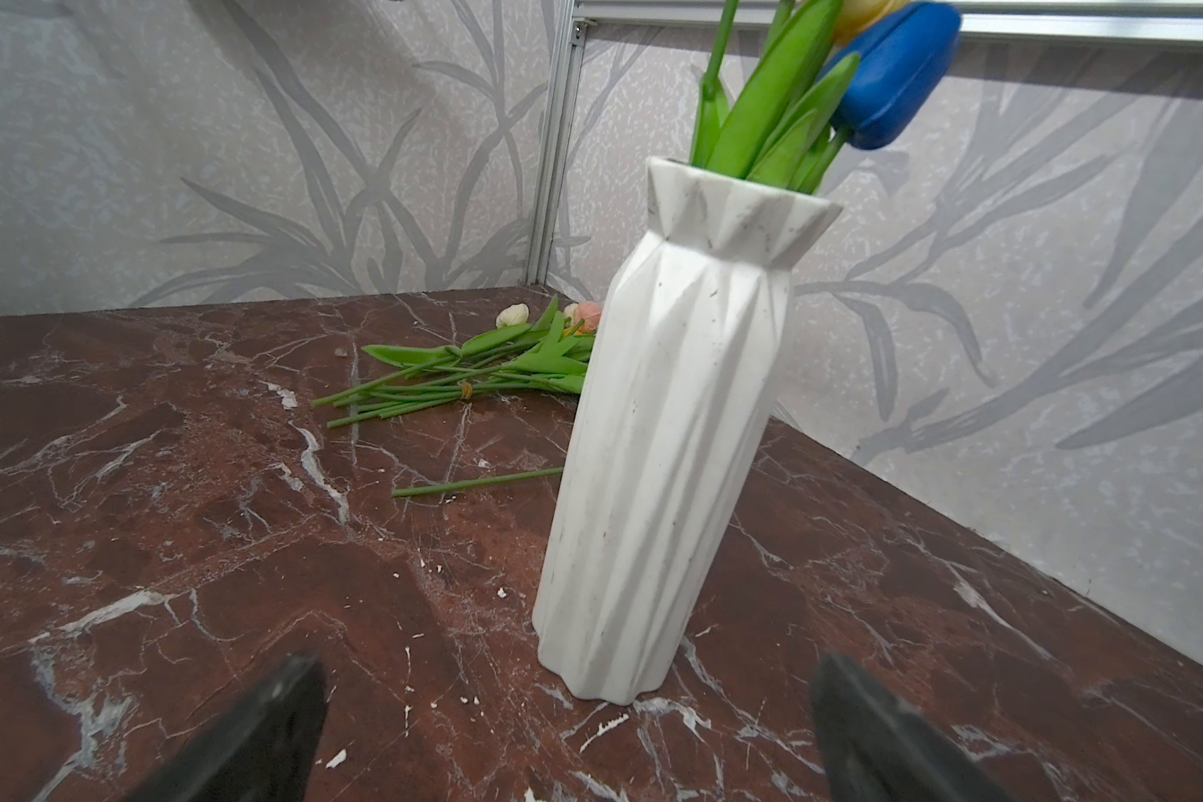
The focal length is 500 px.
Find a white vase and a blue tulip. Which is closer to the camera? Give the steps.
White vase: at (676, 401), depth ~ 18.7 cm
Blue tulip: at (907, 48), depth ~ 15.9 cm
Depths: 15.9 < 18.7
Closer to the camera: blue tulip
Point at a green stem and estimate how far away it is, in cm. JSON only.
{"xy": [435, 490], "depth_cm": 37.2}
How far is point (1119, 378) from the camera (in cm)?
41.4
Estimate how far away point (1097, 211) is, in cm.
41.0
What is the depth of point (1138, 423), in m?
0.409
